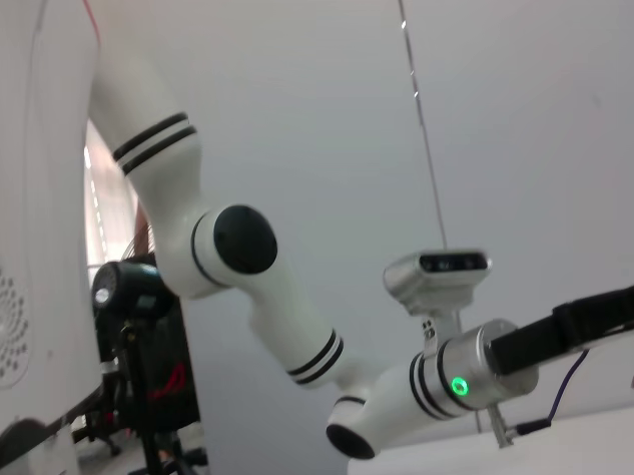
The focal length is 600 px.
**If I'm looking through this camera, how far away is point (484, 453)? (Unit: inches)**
30.5 inches

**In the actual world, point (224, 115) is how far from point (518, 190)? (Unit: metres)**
0.438 metres

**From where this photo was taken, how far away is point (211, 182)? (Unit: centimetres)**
90.2 centimetres

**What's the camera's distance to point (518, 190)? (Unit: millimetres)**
857 millimetres

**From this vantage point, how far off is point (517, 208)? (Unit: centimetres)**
85.8 centimetres

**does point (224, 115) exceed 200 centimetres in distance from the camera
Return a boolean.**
false

